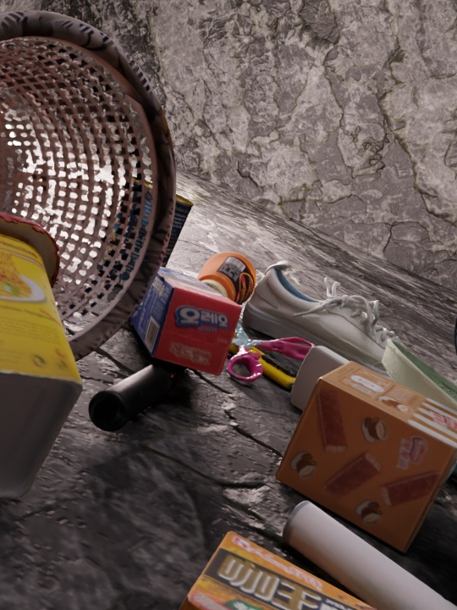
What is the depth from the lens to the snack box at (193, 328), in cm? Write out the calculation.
Opposite edges: (138, 306), (234, 336)
Real span parallel to the image plane ≈ 8.4 cm
Span in pixels = √((234 − 138)² + (336 − 306)²) = 101 px
Focal length ≈ 780 px
Depth = focal length × real span / span in pixels = 780 × 8.4 / 101 = 64.9 cm
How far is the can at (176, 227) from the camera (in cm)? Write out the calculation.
Opposite edges: (149, 181), (121, 282)
Real span parallel to the image plane ≈ 11.5 cm
Span in pixels = √((149 − 121)² + (282 − 181)²) = 105 px
Depth = focal length × real span / span in pixels = 780 × 11.5 / 105 = 85.4 cm
